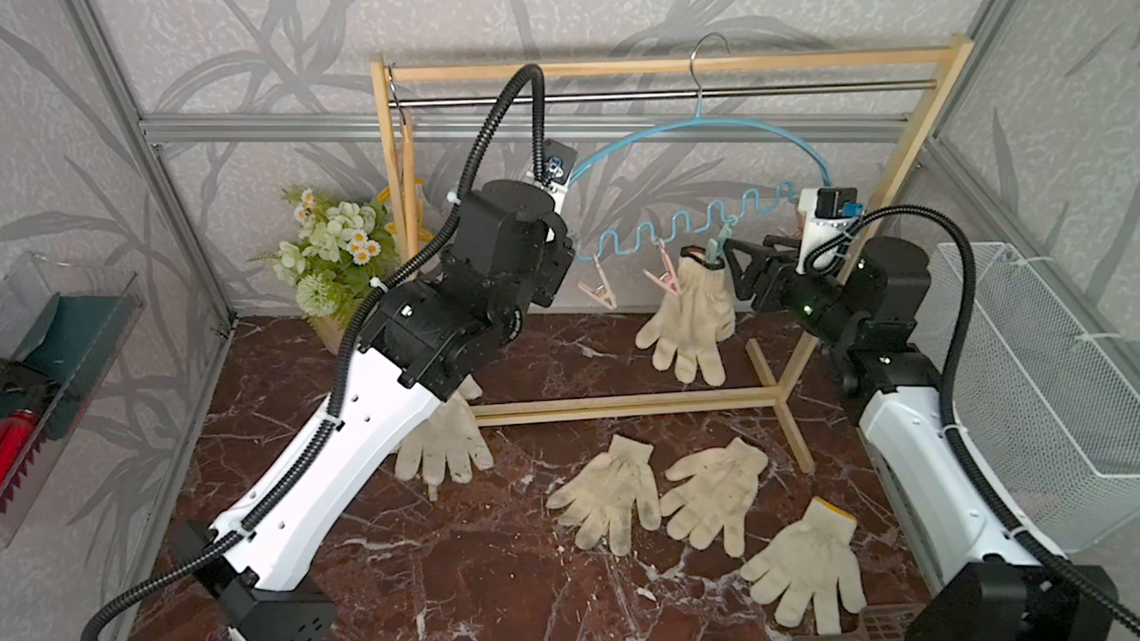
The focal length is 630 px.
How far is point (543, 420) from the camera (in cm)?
108.2
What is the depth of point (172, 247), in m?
1.095
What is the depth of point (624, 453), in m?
1.023
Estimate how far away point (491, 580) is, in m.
0.899
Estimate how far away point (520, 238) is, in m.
0.465
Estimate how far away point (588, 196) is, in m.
1.080
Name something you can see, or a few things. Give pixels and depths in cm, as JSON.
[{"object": "green dustpan", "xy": [71, 345], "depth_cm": 78.2}]
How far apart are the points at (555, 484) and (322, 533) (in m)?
0.575
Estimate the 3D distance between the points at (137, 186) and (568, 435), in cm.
79.0
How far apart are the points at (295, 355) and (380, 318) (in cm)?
76.3
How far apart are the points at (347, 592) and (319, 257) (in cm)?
47.1
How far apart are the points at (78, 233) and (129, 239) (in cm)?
10.5
